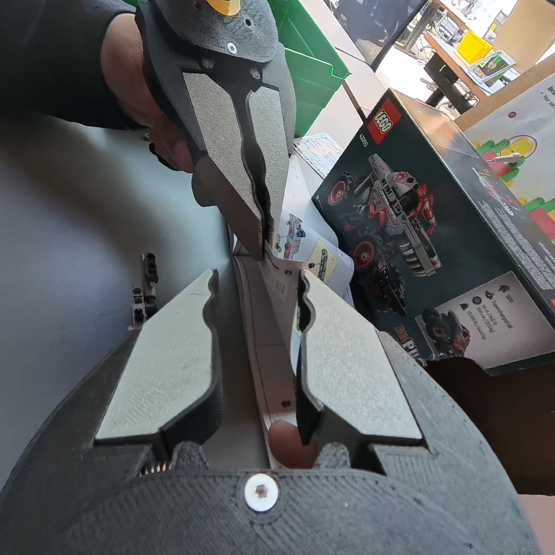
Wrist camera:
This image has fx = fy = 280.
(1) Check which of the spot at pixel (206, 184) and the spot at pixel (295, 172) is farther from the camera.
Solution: The spot at pixel (295, 172), by depth.
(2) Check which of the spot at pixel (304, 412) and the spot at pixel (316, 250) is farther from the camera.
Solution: The spot at pixel (316, 250), by depth.
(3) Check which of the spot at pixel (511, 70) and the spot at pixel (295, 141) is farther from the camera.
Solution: The spot at pixel (511, 70), by depth.
